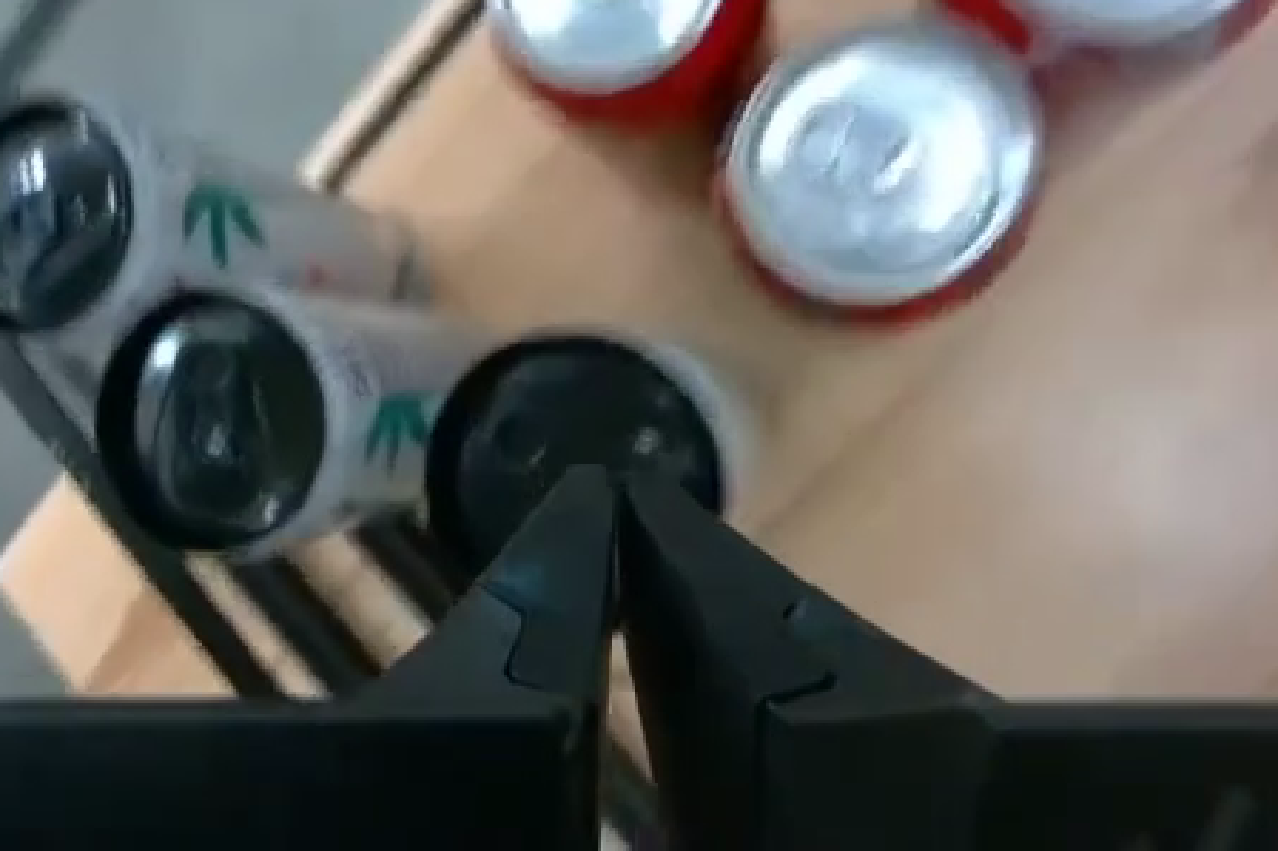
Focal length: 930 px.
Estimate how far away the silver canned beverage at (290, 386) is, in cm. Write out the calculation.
Physical size ~ 5.0 cm
Endpoints: (268, 552), (302, 298)
Size in pixels = sqrt((302 - 268)**2 + (552 - 298)**2) = 256 px
Distance = focal length * physical size / size in pixels = 930 * 5.0 / 256 = 18.2 cm
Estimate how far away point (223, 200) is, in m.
0.22
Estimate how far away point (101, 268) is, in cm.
19.2
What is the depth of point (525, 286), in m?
0.33
